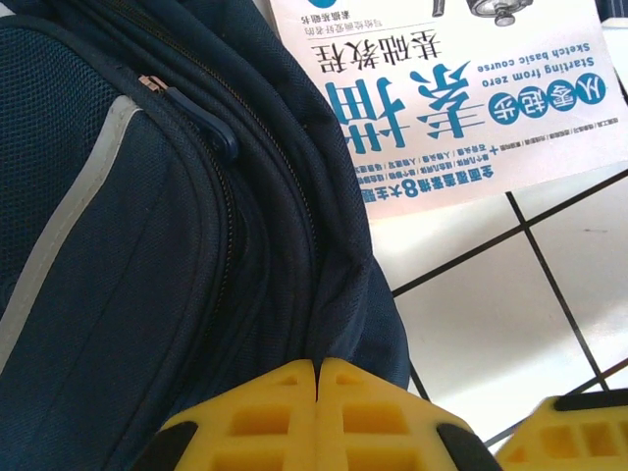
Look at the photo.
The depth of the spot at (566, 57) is 8.8 in.
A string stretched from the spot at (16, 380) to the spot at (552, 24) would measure 12.6 in.
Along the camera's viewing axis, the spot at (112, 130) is 6.0 in out.
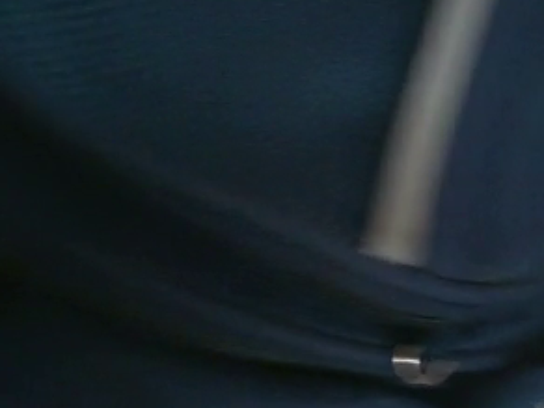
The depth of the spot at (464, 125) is 6.2 in.
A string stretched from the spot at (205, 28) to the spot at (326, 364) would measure 2.7 in.
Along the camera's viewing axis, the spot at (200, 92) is 5.2 in out.
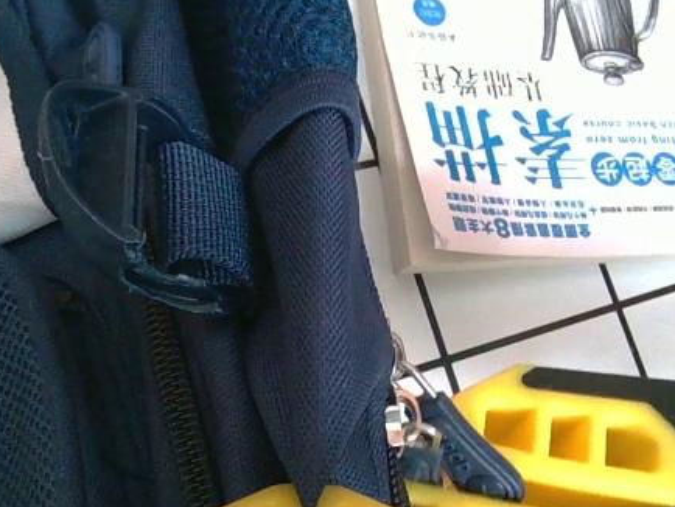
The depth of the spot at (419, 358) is 11.1 in.
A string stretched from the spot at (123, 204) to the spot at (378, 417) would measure 2.1 in.
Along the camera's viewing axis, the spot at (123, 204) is 3.8 in out.
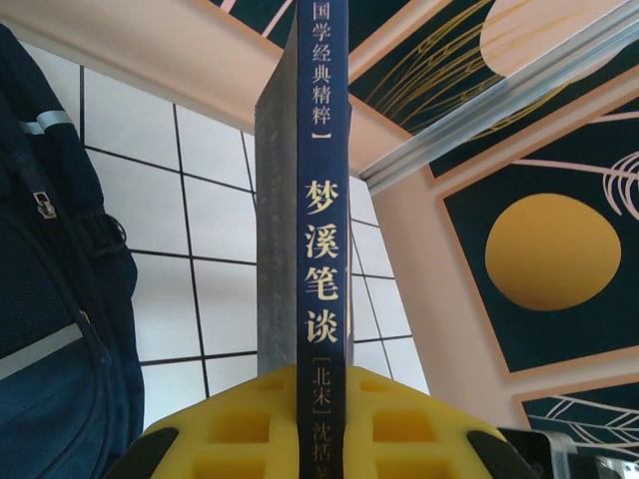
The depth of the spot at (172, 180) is 16.5 in.
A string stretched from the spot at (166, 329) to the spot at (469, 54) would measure 21.2 in.
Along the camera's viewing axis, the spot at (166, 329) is 13.6 in out.
